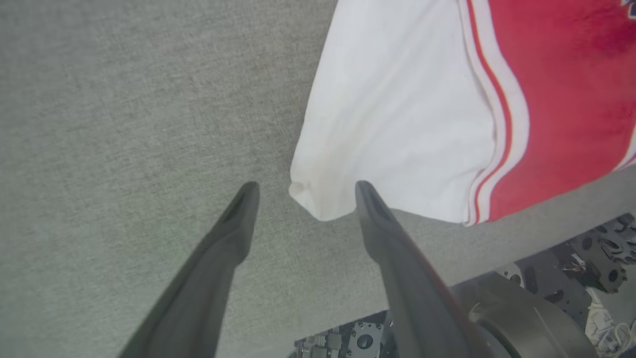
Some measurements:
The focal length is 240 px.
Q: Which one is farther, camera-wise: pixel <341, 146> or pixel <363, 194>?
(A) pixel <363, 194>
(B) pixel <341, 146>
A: B
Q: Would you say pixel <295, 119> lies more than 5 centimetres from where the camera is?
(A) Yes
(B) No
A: A
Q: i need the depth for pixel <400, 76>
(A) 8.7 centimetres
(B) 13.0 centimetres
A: B
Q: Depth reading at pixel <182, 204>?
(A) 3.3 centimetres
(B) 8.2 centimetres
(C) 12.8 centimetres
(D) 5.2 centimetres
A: C
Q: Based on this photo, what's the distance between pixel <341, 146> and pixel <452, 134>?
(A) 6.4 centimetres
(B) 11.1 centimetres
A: A
